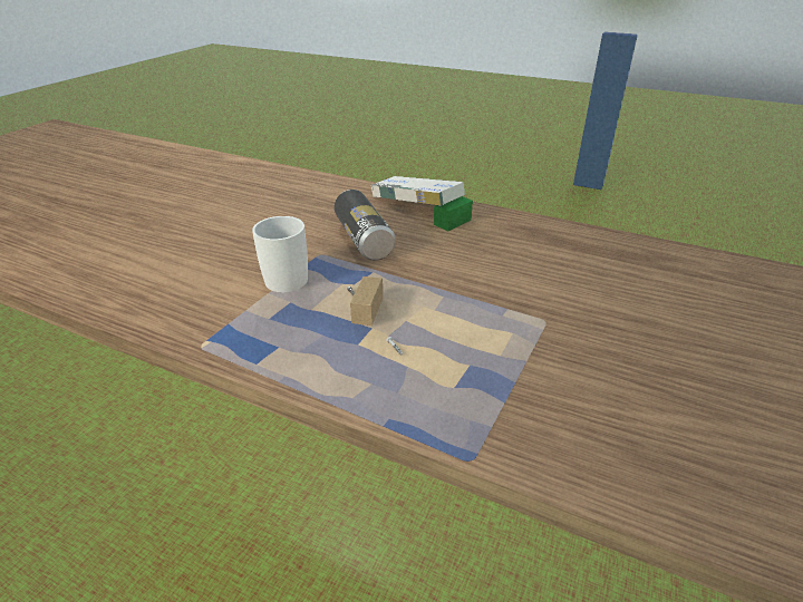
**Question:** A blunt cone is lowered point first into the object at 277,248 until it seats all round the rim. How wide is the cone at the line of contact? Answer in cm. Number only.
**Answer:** 6

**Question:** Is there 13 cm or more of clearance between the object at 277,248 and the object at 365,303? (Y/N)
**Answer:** N

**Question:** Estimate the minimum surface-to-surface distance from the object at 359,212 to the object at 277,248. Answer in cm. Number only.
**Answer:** 7

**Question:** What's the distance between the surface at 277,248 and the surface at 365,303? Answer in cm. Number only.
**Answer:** 13

